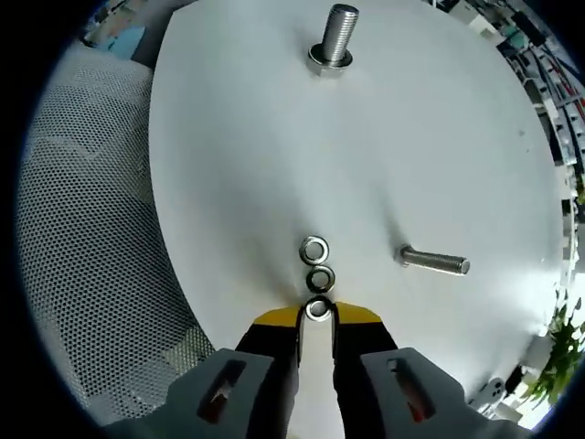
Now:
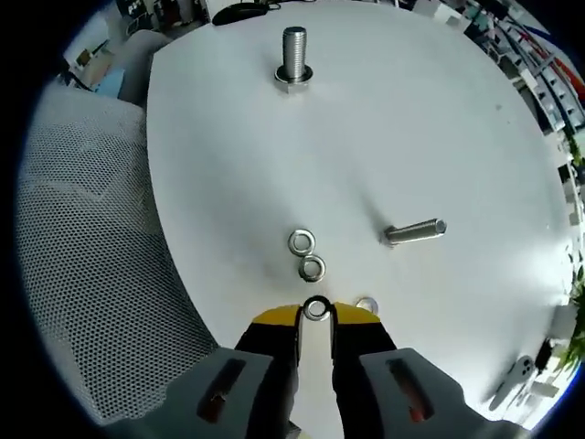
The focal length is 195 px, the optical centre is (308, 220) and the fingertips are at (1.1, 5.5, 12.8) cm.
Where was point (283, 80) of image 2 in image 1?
[318, 61]
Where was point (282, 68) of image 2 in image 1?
[319, 47]
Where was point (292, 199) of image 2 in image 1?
[309, 201]
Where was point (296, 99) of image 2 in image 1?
[328, 85]
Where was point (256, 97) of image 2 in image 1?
[284, 77]
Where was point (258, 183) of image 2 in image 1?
[272, 176]
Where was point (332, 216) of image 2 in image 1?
[350, 225]
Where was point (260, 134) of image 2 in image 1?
[282, 119]
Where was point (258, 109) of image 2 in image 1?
[283, 88]
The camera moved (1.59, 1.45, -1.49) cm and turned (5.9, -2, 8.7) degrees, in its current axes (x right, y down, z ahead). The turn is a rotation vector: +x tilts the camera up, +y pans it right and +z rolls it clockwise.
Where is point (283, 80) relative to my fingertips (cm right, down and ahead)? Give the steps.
Same point in image 1: (318, 61)
Lens distortion: too large to triangulate
Depth by eye ≈ 14.0 cm
Right of the camera ≈ -2.2 cm
Down from the camera ≈ -12.5 cm
From the fingertips = (right, down, depth) − fingertips = (-2.2, -12.5, 14.0) − (1.1, 5.5, 12.8) = (-3.3, -18.0, 1.2) cm
Would the fingertips close on that exact spot? no
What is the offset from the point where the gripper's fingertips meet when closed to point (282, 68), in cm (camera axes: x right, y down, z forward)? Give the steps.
Same point in image 1: (319, 47)
Lens distortion: too large to triangulate
Depth by eye ≈ 13.8 cm
Right of the camera ≈ -2.4 cm
Down from the camera ≈ -14.2 cm
From the fingertips = (right, down, depth) − fingertips = (-2.4, -14.2, 13.8) − (1.1, 5.5, 12.8) = (-3.5, -19.7, 1.0) cm
Would the fingertips close on that exact spot? no
